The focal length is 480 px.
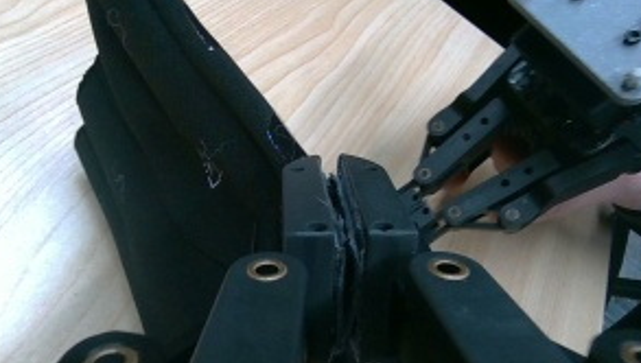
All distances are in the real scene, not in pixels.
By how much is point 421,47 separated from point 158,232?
276mm

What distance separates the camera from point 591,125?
0.185 m

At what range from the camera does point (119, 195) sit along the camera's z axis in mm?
169

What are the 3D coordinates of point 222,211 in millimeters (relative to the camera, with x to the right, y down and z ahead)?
(-29, 9, 139)

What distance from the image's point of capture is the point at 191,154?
14.0cm

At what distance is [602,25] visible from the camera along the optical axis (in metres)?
0.151

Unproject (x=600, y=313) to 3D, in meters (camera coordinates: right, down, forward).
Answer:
(0.165, 0.078, 0.283)

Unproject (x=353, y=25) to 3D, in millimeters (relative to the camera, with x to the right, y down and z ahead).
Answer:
(23, -111, 346)

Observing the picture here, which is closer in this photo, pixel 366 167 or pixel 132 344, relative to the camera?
pixel 132 344

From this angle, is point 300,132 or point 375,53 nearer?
point 300,132

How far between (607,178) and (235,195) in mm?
150

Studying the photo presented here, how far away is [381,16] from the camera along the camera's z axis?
1.221ft

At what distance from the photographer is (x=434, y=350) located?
0.066m

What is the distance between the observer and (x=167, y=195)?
0.513ft

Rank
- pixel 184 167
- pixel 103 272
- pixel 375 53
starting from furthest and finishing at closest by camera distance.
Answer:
pixel 375 53 → pixel 103 272 → pixel 184 167

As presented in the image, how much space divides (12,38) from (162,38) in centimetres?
13.8

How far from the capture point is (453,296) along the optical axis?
7.0 cm

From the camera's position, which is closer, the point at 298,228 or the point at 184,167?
the point at 298,228

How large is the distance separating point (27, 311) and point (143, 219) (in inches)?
1.96

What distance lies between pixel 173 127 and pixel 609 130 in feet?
0.525

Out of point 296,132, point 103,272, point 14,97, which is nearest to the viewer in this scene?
point 103,272

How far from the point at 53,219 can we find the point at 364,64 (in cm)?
21.8

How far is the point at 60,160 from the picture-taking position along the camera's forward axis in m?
0.191
